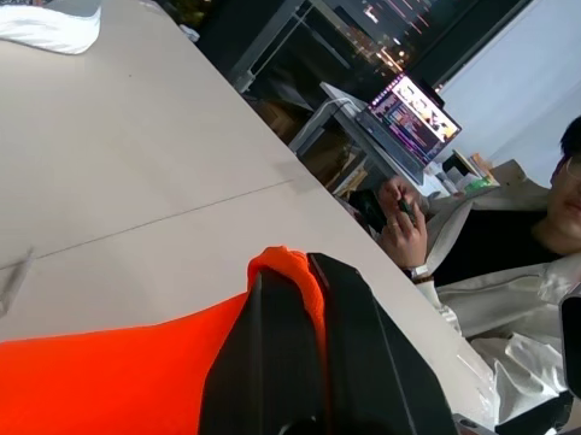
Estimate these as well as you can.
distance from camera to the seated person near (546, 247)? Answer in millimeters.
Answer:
936 millimeters
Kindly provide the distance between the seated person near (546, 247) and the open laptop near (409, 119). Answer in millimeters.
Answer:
744 millimeters
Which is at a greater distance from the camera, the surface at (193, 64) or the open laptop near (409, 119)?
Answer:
The open laptop near (409, 119)
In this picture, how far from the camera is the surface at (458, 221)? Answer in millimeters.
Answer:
1008 millimeters
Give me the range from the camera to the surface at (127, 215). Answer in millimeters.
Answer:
345 millimeters
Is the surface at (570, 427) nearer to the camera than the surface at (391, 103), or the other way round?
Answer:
The surface at (570, 427)
